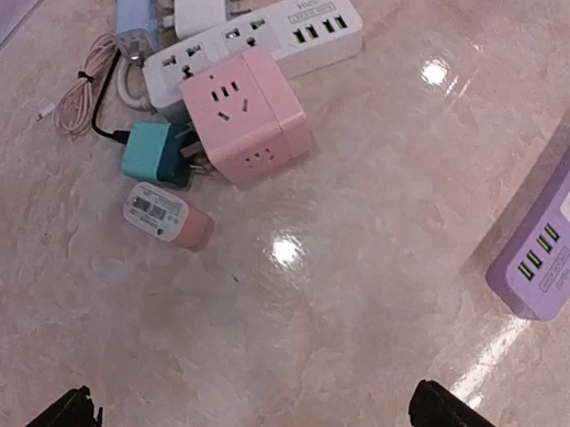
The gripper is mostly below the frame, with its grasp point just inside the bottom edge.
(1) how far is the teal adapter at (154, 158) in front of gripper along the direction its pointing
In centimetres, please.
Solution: Around 18.2 centimetres
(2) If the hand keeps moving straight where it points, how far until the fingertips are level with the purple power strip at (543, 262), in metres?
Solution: Around 0.092 metres
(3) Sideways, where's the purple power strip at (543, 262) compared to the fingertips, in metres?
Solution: Right: 0.177 metres
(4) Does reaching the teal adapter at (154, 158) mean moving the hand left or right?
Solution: Left
